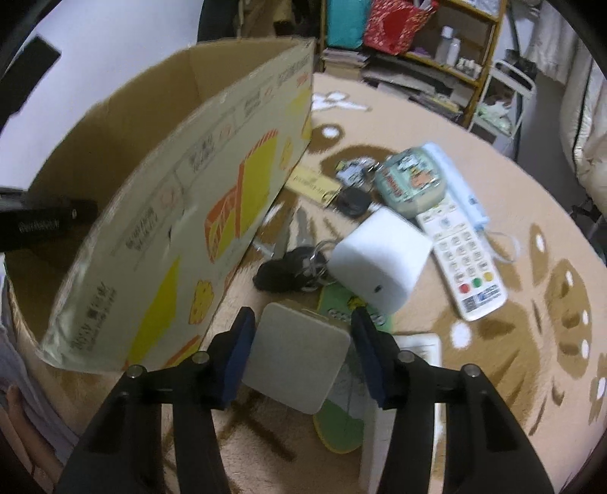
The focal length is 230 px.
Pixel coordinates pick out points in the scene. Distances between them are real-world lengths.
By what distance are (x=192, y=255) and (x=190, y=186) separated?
35 mm

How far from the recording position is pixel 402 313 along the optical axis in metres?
0.15

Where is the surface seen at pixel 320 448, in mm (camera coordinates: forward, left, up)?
(106, -10, -120)

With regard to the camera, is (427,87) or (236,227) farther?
(427,87)

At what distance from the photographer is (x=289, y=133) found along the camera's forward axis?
0.534 ft

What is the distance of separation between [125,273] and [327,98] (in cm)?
34.4

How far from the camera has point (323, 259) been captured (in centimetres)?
15.2

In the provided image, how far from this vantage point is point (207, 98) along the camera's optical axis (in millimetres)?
209

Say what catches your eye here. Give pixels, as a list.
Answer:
- rug (530,198)

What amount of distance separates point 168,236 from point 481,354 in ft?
0.70

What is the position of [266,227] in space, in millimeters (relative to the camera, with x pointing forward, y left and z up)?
(182, 29, 19)

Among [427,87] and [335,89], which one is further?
[427,87]

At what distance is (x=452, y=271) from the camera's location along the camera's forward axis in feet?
0.49

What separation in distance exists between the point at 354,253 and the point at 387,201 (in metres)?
0.08

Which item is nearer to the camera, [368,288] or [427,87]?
[368,288]

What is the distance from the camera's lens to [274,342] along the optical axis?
112 millimetres

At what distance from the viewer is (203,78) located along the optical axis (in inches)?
7.21

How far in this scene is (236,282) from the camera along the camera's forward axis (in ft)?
0.53
